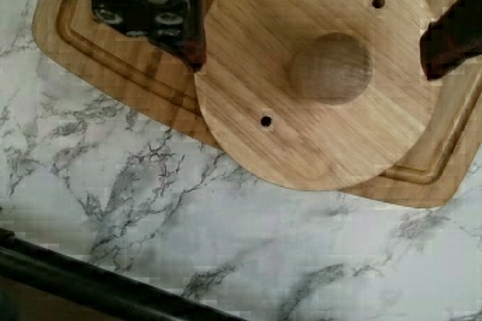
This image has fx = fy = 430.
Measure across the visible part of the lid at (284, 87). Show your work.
True size ~ 13.3 cm
Edges: (196, 87), (439, 87)
Size in the image = 439 - 196 = 243 px
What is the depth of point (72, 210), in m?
0.321
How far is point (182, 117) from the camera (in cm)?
28.6
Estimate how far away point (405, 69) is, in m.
0.235
